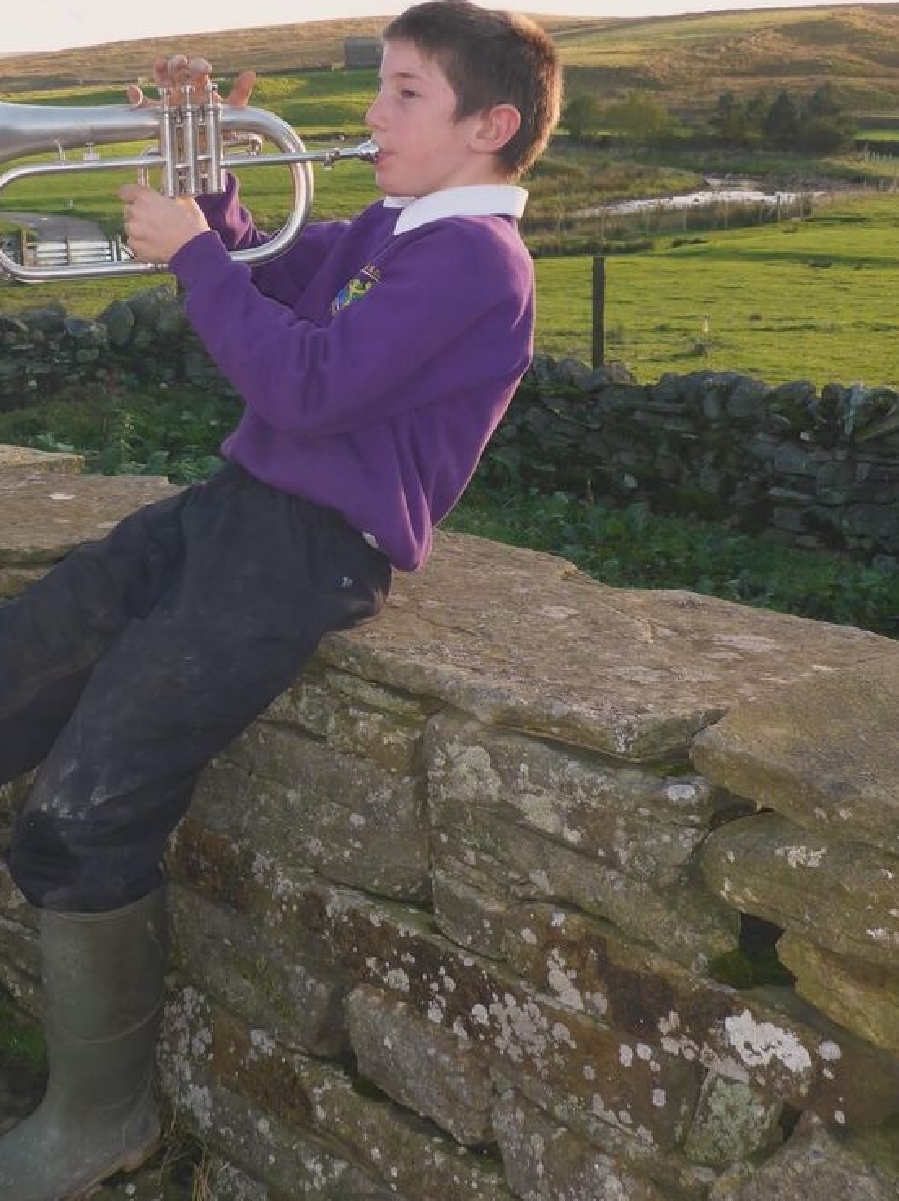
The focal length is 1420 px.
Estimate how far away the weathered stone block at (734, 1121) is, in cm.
222.0
